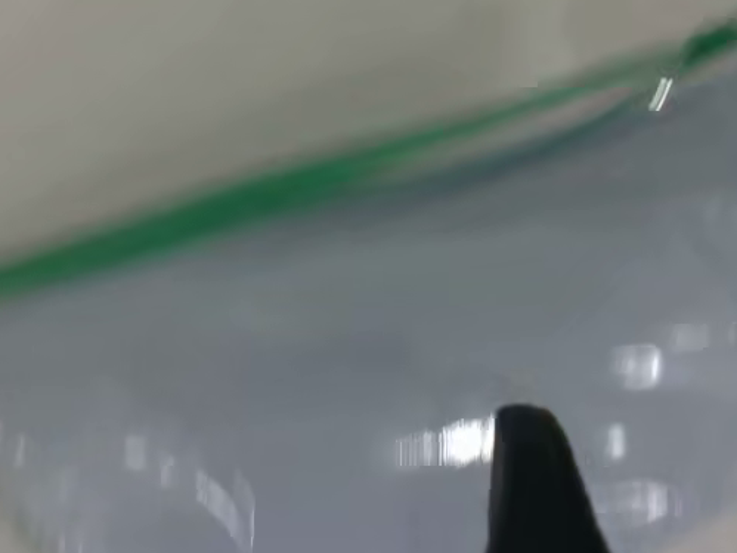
Estimate the distance from the camera to point (x=177, y=550).
33.8 cm
Estimate the distance from the camera to point (x=126, y=182).
35.8 cm
Estimate the distance from the camera to point (x=467, y=83).
37.9 cm
Estimate the distance from the camera to point (x=632, y=263).
37.2 cm
